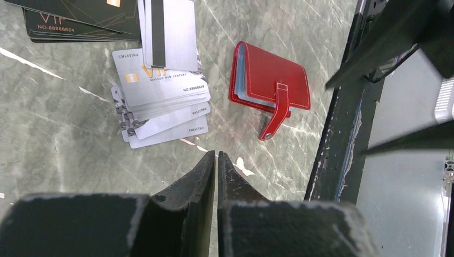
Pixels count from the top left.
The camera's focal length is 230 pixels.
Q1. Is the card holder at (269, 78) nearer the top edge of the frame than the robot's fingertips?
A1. yes

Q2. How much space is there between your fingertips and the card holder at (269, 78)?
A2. 16.3 centimeters

